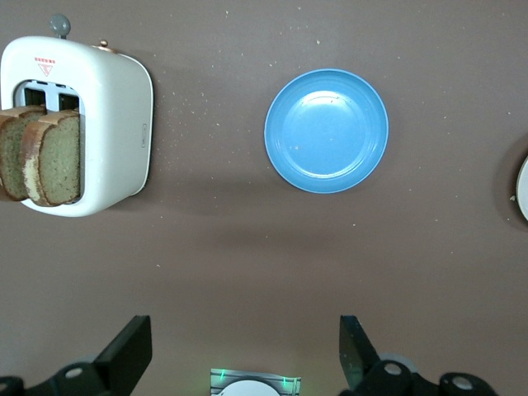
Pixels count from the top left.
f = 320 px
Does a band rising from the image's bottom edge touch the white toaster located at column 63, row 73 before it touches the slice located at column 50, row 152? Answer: No
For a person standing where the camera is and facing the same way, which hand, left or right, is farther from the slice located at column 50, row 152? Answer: Right
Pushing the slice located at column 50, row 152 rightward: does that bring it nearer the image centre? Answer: Yes
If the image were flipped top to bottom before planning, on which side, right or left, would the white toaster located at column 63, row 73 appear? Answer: Left
